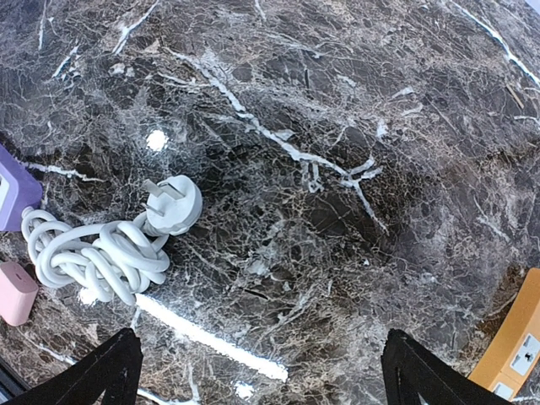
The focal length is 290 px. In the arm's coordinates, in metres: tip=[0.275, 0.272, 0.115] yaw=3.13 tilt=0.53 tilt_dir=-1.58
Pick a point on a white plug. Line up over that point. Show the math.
White plug: at (173, 206)
Spot straight below the gripper: (263, 289)
Offset right in the image ≈ -0.051 m
Offset up in the image ≈ 0.055 m
Image right, in the arm's axes = (cos(yaw), sin(yaw)) = (cos(3.13), sin(3.13)) = (-1.000, 0.012)
Image up, in the arm's axes = (-sin(yaw), cos(yaw)) = (-0.012, -1.000)
Move = offset right * image right + offset up * image up = -0.051 * (-1.000, 0.012) + 0.055 * (-0.012, -1.000) = (0.050, -0.056) m
Target = tip + move = (0.275, 0.272) + (0.050, -0.056) = (0.325, 0.216) m
Length of the move = sqrt(0.050^2 + (-0.056)^2) = 0.075 m
Lined up already (within 0.02 m)? 0.075 >= 0.02, so no
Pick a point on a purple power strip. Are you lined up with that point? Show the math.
Purple power strip: at (21, 191)
Spot straight below the gripper: (263, 289)
Offset right in the image ≈ -0.197 m
Offset up in the image ≈ 0.069 m
Image right, in the arm's axes = (cos(yaw), sin(yaw)) = (cos(3.13), sin(3.13)) = (-1.000, 0.012)
Image up, in the arm's axes = (-sin(yaw), cos(yaw)) = (-0.012, -1.000)
Move = offset right * image right + offset up * image up = -0.197 * (-1.000, 0.012) + 0.069 * (-0.012, -1.000) = (0.196, -0.071) m
Target = tip + move = (0.275, 0.272) + (0.196, -0.071) = (0.471, 0.201) m
Length of the move = sqrt(0.196^2 + (-0.071)^2) = 0.208 m
Lined up (within 0.02 m)? 0.208 >= 0.02, so no
